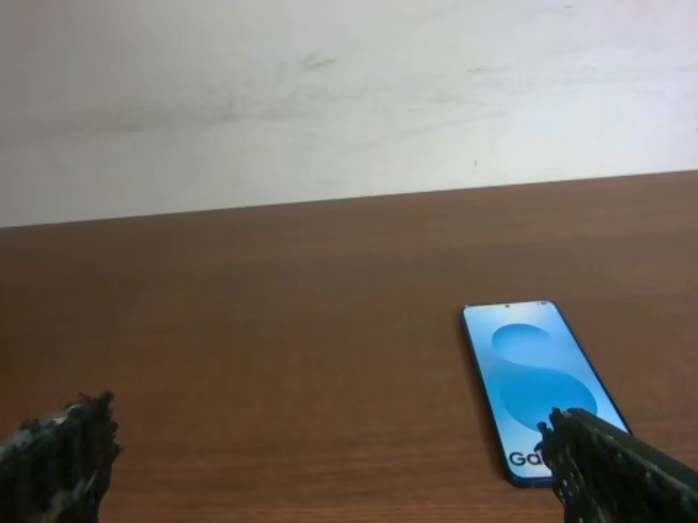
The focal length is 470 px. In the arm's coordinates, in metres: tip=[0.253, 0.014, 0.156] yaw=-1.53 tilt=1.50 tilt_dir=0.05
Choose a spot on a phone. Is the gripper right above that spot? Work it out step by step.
Phone: at (540, 378)
Where the gripper would land: below the picture
Offset right in the picture ≈ 0.115 m
Offset up in the picture ≈ 0.168 m
Picture right, in the arm's axes = (cos(yaw), sin(yaw)) = (cos(-1.53), sin(-1.53)) = (0.041, -0.999)
Picture up, in the arm's axes = (-sin(yaw), cos(yaw)) = (0.999, 0.041)
Move = offset right × picture right + offset up × picture up = 0.115 × (0.041, -0.999) + 0.168 × (0.999, 0.041) = (0.173, -0.108) m
Target = tip + move = (0.253, 0.014) + (0.173, -0.108) = (0.426, -0.094) m
Distance to move = √(0.173² + (-0.108)²) = 0.204 m
Lined up (within 0.02 m)? 0.204 ≥ 0.02, so no
